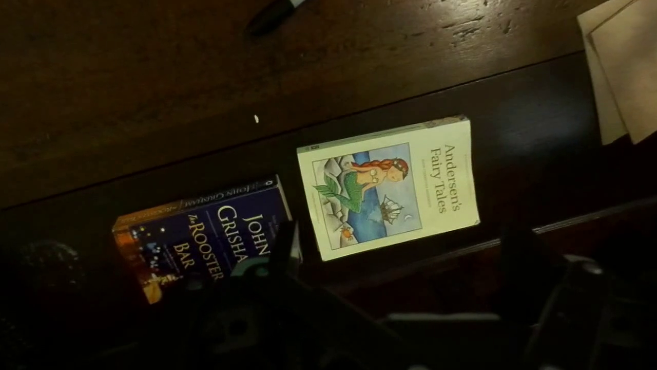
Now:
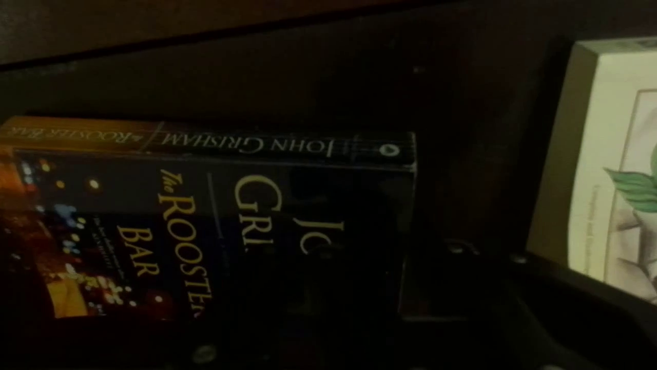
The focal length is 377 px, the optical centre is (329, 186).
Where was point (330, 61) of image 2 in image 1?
[222, 165]
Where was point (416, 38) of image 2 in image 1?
[250, 153]
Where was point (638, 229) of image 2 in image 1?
[329, 203]
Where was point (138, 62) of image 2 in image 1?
[145, 177]
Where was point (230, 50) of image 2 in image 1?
[183, 167]
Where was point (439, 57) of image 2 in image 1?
[260, 158]
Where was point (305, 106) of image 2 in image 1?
[216, 182]
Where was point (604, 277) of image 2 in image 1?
[324, 221]
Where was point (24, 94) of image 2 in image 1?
[91, 199]
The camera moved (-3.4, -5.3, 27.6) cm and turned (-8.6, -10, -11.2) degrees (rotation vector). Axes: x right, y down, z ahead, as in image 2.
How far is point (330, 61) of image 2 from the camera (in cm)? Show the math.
Same point in image 1: (222, 165)
Lens distortion: small
Corrected for the turn = (222, 165) rotated by (8.6, 10, 11.2) degrees = (300, 95)
Shift in y = 95 - 61 = 34 px
Pixels from centre = 95 - 186 = -91 px
Depth = (focal length · move down - pixels from centre · move ahead) / shift = (377 · (-5.3) - (-91) · 27.6) / 34 = (-1998.1 - (-2511.6)) / 34 = 513.5 / 34 = 15.1 cm
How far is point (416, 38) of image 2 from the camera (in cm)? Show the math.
Same point in image 1: (250, 153)
Lens distortion: small
Corrected for the turn = (250, 153) rotated by (8.6, 10, 11.2) degrees = (329, 88)
Shift in x = 329 - 416 = -87 px
Pixels from centre = 329 - 329 = 0 px
Depth = (focal length · move right - pixels from centre · move ahead) / shift = (377 · (-3.4) - 0 · 27.6) / (-87) = (-1281.8 - 0) / (-87) = -1281.8 / (-87) = 14.7 cm
